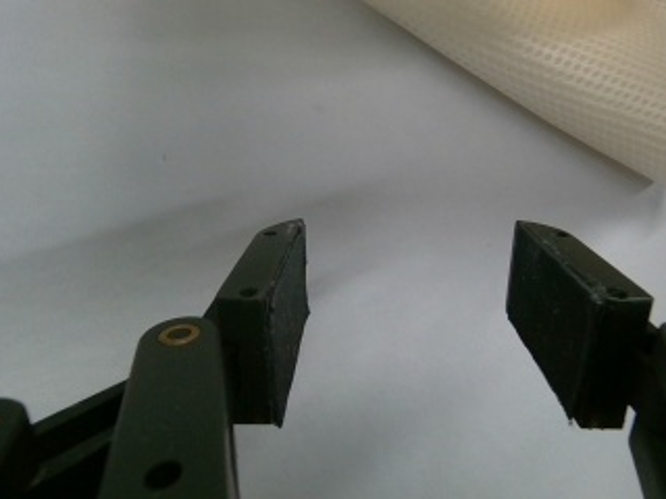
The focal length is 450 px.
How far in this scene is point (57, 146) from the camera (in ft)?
0.442

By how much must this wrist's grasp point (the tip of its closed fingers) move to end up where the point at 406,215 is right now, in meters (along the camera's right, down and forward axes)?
(0.010, -0.015, 0.054)

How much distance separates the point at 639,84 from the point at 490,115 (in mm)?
58

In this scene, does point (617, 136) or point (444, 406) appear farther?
point (617, 136)

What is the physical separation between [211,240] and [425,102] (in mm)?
104

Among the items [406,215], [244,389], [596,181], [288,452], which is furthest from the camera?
[596,181]

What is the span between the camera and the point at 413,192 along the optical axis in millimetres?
168

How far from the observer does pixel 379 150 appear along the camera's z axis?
16.9 centimetres

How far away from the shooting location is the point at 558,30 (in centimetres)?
16.6

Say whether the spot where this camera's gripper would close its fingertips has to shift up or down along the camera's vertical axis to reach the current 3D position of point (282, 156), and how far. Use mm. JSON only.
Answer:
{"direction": "up", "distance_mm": 34}

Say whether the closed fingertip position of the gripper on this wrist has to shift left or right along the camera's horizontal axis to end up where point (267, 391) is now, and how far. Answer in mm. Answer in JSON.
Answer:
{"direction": "left", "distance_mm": 29}

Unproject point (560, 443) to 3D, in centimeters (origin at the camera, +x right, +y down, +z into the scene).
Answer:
(8.2, 7.0, 15.6)

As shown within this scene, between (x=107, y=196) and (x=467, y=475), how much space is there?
14.0 centimetres

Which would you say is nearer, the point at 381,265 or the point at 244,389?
the point at 244,389

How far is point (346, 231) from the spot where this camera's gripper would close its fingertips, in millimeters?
47

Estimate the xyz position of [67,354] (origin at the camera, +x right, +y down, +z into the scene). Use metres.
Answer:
(-0.068, 0.027, 0.120)

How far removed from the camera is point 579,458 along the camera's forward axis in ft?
0.514

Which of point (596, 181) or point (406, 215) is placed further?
point (596, 181)

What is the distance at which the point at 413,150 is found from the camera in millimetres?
174

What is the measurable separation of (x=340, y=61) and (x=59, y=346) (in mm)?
134

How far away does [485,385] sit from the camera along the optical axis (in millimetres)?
154

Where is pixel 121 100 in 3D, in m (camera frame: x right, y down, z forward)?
(-0.065, -0.046, 0.145)

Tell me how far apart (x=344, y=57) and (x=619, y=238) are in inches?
5.73

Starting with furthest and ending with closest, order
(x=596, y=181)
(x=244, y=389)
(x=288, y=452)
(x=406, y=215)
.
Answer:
(x=596, y=181) > (x=406, y=215) > (x=288, y=452) > (x=244, y=389)

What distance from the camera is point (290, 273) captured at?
0.092 m

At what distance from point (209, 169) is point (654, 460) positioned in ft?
0.436

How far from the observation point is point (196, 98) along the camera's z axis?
0.152 meters
